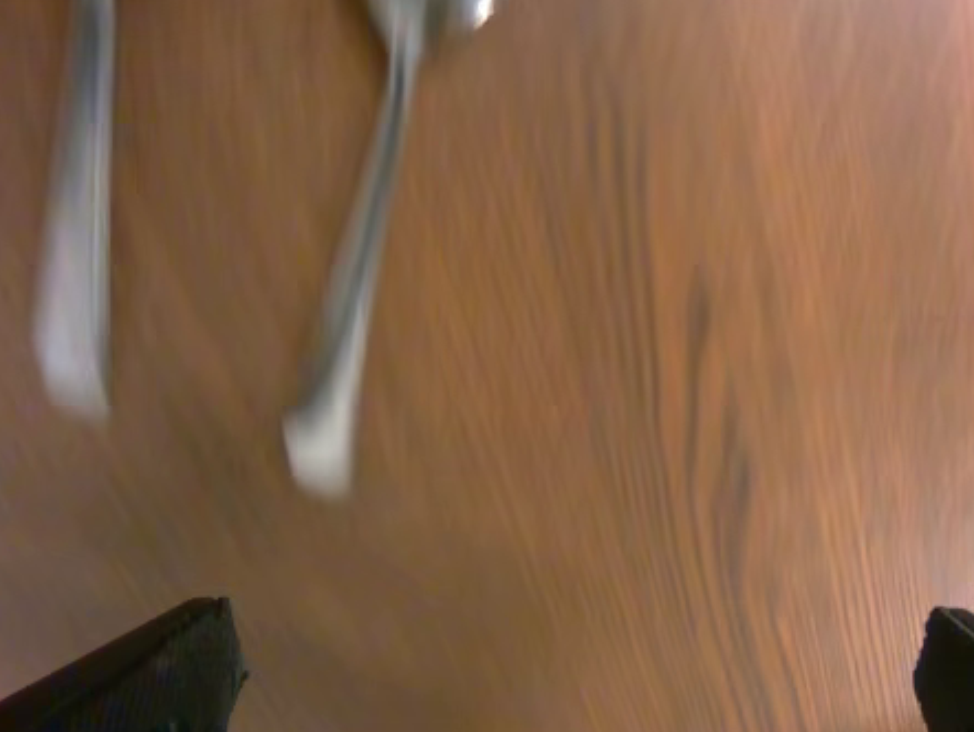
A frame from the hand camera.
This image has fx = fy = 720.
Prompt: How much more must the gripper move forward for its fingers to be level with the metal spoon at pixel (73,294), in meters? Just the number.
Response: 0.113

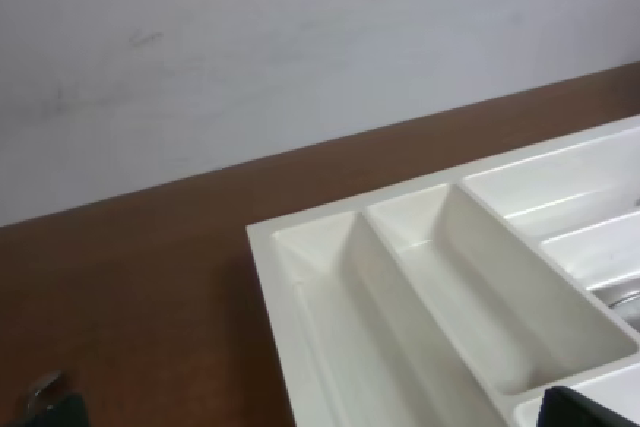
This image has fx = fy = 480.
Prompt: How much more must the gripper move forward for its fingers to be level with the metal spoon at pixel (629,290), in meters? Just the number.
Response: 0.202

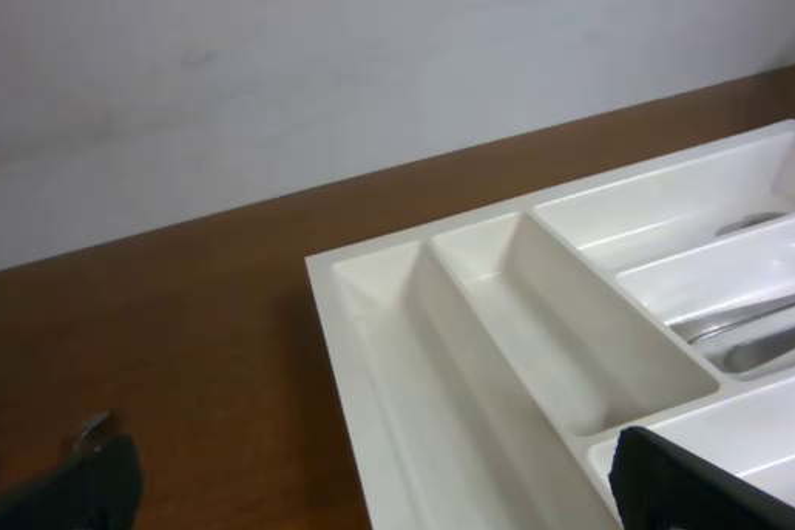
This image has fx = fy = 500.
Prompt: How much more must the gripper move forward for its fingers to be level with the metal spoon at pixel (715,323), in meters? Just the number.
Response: 0.203

